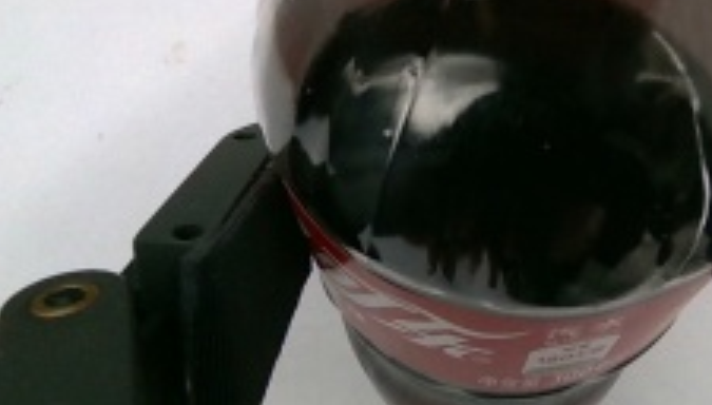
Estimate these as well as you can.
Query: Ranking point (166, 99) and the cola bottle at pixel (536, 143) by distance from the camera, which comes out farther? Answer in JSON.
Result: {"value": "point (166, 99)"}
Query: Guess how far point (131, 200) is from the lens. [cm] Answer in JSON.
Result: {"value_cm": 23.7}
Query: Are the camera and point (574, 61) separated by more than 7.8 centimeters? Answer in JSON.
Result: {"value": false}
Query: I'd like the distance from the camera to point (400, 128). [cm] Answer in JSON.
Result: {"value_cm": 6.3}
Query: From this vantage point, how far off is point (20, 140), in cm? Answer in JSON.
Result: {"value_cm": 25.2}
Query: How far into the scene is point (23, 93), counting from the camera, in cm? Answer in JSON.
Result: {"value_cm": 26.1}
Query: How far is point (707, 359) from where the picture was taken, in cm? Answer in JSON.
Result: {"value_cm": 19.4}
